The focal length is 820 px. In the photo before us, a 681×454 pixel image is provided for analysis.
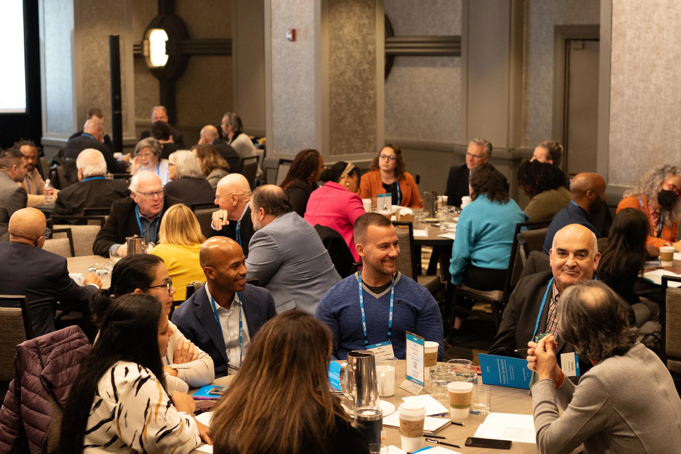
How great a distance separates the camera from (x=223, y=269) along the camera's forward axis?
129 inches

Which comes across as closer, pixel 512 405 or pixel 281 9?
pixel 512 405

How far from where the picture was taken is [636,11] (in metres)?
6.42

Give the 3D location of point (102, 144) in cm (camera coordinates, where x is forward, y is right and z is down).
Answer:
(946, -272, -94)

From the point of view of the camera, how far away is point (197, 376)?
2988 mm

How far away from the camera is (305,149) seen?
6543 mm

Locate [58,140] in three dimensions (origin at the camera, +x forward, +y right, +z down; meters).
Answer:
(11.90, -4.05, -1.24)

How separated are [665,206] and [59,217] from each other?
13.9 ft

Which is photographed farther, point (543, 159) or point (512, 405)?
point (543, 159)

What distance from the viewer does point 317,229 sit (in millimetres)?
5263

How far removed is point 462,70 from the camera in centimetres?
1071

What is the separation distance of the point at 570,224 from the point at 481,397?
1.72 m

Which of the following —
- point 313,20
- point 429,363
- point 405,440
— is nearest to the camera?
point 405,440

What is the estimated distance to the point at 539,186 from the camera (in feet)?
20.3

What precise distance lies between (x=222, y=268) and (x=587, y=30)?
769 cm

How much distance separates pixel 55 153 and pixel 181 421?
33.6ft

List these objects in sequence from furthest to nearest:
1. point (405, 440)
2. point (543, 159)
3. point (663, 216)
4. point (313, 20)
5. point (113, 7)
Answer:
point (113, 7) → point (313, 20) → point (543, 159) → point (663, 216) → point (405, 440)

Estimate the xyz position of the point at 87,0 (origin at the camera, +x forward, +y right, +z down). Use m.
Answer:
(11.51, -3.52, -3.16)

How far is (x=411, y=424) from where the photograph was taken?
2.42m

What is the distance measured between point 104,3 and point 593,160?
7056 millimetres

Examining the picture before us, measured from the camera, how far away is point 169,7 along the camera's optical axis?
602 inches

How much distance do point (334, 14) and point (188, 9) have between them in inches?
286

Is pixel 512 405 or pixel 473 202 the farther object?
pixel 473 202
